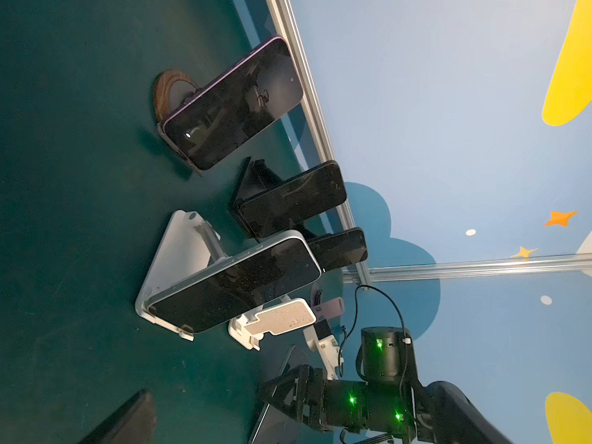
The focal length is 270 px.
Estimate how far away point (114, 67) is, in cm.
23.9
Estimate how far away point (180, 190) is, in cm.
29.7
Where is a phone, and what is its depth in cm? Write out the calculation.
Location: (256, 90)
Edge pixels: (177, 151), (293, 63)
Span in pixels = sqrt((293 - 177)**2 + (151 - 63)**2) = 146 px
Actual span ~ 14.3 cm
Distance = focal length * actual span / span in pixels = 270 * 14.3 / 146 = 26.4 cm
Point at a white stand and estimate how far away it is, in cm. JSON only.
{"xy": [188, 248], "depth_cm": 28.8}
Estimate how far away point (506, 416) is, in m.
0.645
